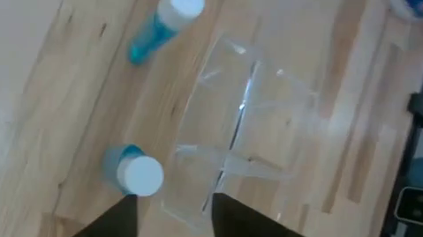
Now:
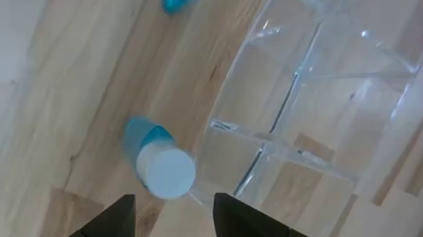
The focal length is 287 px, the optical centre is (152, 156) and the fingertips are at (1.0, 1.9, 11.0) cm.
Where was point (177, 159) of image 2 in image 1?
[148, 163]
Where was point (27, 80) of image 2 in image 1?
[20, 121]
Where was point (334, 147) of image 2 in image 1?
[281, 165]
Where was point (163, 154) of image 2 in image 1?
[136, 160]
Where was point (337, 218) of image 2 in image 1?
[296, 226]
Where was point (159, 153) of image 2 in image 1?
[133, 160]
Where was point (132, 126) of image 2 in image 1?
[110, 152]
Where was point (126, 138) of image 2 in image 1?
[106, 164]
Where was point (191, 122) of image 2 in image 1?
[159, 151]
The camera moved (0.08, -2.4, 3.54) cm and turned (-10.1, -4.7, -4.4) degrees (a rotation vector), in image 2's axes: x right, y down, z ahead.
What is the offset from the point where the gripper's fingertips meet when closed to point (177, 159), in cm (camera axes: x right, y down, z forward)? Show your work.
Match in image 1: (148, 163)
Lens distortion: small
With the camera's turn undone = (148, 163) rotated by (10.1, 4.7, 4.4) degrees = (173, 113)
Shift in y = 113 - 159 = -46 px
Pixels from centre = 113 - 156 = -43 px
Depth = (focal length * move down - pixels from centre * move ahead) / shift = (287 * (-2.4) - (-43) * 3.54) / (-46) = (-688.8 - (-152.22)) / (-46) = -536.58 / (-46) = 11.7 cm
Right of the camera = (x - centre x) * depth / focal length = (177 - 152) * 11.7 / 287 = 1.0 cm
Down from the camera = (y - centre y) * depth / focal length = (159 - 156) * 11.7 / 287 = 0.1 cm
Offset = (right, down, depth) - fingertips = (1.0, 0.1, 11.7) - (1.0, 1.9, 11.0) = (0.0, -1.8, 0.7) cm
If I closed now, would that point be between the fingertips? maybe
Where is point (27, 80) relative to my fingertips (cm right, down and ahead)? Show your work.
Match in image 1: (20, 121)
Lens distortion: small
With the camera's turn undone = (20, 121) rotated by (10.1, 4.7, 4.4) degrees = (48, 61)
Shift in x = 48 - 27 = 21 px
Pixels from centre = 48 - 152 = -104 px
Depth = (focal length * move right - pixels from centre * move ahead) / shift = (287 * 0.08 - (-104) * 3.54) / 21 = (22.96 - (-368.16)) / 21 = 391.12 / 21 = 18.6 cm
Right of the camera = (x - centre x) * depth / focal length = (27 - 152) * 18.6 / 287 = -8.1 cm
Down from the camera = (y - centre y) * depth / focal length = (80 - 156) * 18.6 / 287 = -4.9 cm
Offset = (right, down, depth) - fingertips = (-8.1, -4.9, 18.6) - (1.0, 1.9, 11.0) = (-9.1, -6.8, 7.6) cm
If I closed now, would that point be between the fingertips? no
